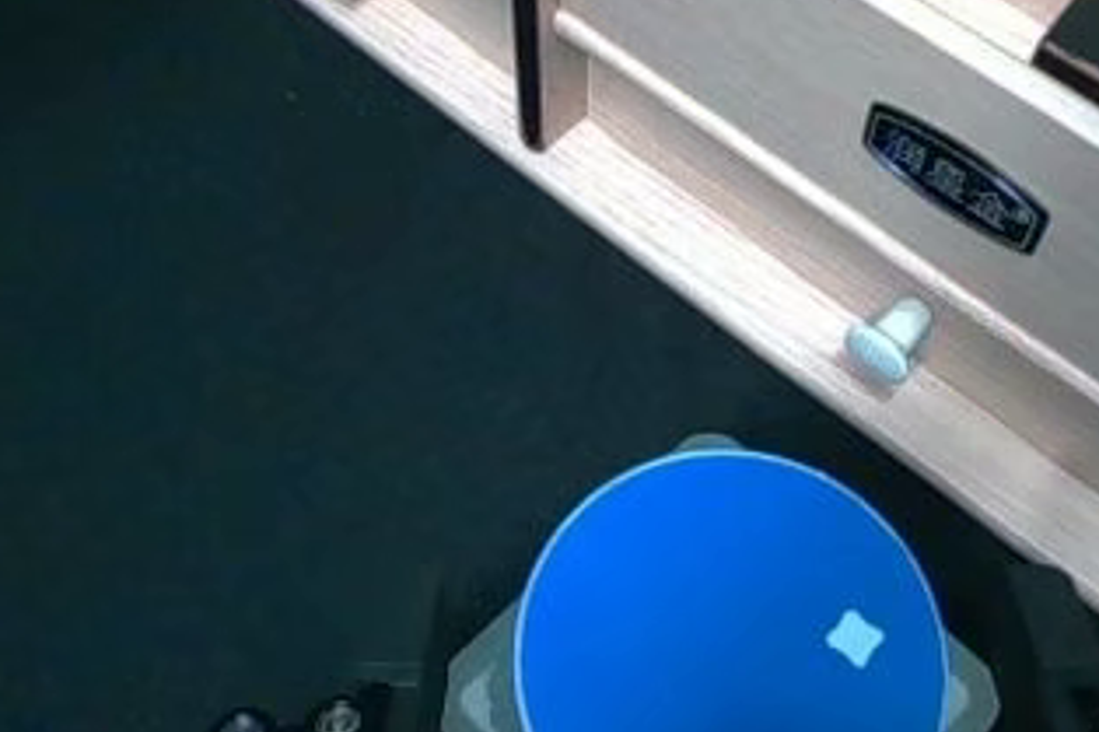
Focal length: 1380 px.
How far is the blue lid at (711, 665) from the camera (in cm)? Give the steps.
Actual size ≈ 5.3 cm
Endpoints: (516, 665), (946, 665)
Size in pixels = 946 - 516 = 430 px
Distance = focal length × actual size / size in pixels = 1380 × 5.3 / 430 = 17.0 cm
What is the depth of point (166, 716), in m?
0.215
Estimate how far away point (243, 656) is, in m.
0.221
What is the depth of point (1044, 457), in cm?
23.8
